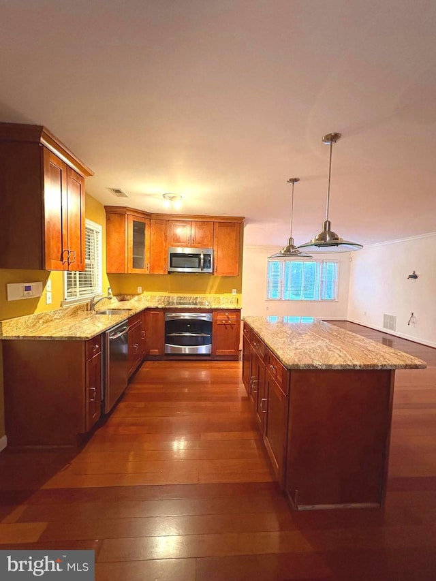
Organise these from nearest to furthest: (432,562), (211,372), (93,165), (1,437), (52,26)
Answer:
(52,26) < (432,562) < (1,437) < (93,165) < (211,372)

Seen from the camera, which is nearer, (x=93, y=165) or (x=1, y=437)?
(x=1, y=437)

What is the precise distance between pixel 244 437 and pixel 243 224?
11.6ft

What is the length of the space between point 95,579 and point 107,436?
3.52ft

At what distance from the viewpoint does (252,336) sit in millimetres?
2549

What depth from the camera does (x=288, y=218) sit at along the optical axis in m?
4.35

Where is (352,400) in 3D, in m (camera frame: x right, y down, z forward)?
(0.82, 0.67, 1.47)

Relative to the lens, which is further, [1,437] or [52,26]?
[1,437]

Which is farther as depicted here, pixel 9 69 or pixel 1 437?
pixel 1 437

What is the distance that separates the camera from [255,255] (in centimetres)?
808

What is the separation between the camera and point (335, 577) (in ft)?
3.84

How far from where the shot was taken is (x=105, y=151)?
81.5 inches

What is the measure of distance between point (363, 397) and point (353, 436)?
0.82ft

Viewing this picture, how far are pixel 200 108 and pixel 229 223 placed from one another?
2.76 metres

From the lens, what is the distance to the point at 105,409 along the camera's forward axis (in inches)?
91.0

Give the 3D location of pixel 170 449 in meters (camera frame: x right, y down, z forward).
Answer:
(-0.39, 1.31, 1.98)

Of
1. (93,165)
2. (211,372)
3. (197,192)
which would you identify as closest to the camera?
(93,165)

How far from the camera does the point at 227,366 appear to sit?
386 centimetres

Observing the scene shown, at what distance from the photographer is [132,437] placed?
212 centimetres

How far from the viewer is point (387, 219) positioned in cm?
416

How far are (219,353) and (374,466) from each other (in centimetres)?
274

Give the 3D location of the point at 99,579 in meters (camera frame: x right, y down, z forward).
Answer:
(-0.55, 1.35, 1.13)

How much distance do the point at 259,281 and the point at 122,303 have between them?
201 inches
